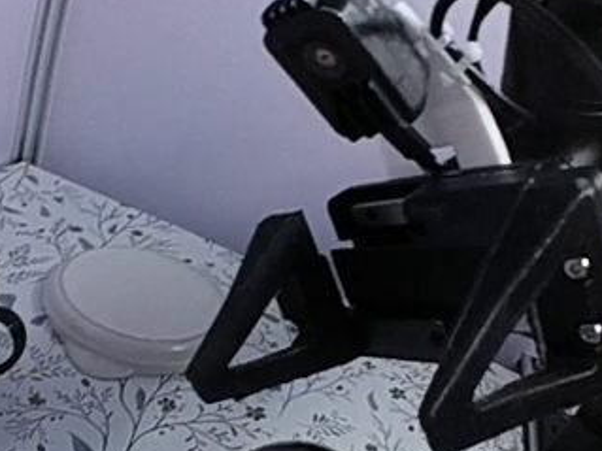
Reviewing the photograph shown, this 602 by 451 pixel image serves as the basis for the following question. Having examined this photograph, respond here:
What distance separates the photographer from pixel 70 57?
813 millimetres

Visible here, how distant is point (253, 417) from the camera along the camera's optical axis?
0.52 metres

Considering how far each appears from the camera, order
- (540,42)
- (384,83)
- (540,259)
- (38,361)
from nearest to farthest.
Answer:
(540,259)
(384,83)
(540,42)
(38,361)

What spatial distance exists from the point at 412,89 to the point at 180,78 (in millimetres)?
630

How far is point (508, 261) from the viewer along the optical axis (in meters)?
0.16

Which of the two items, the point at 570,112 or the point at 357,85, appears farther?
the point at 570,112

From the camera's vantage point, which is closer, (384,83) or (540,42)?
(384,83)

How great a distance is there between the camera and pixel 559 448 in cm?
56.0

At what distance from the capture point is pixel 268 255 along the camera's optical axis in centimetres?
23.5

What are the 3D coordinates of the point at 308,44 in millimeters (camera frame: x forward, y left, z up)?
(192, -2, 56)

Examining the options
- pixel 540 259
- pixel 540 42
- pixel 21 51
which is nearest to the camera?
pixel 540 259

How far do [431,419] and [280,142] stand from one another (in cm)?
64.9

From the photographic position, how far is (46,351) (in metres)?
0.50

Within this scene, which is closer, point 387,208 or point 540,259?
point 540,259

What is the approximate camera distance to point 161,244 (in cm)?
73.5

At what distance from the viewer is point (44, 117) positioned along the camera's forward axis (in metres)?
0.85

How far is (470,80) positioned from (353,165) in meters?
0.54

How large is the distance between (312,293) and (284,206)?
547mm

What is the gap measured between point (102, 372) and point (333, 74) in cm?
38.5

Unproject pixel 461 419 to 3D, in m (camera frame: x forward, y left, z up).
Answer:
(0.145, -0.038, -0.046)

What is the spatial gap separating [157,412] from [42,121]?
53.4 centimetres

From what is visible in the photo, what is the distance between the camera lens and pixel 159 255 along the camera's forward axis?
2.138ft

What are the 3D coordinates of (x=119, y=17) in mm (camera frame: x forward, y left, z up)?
(777, 230, 269)
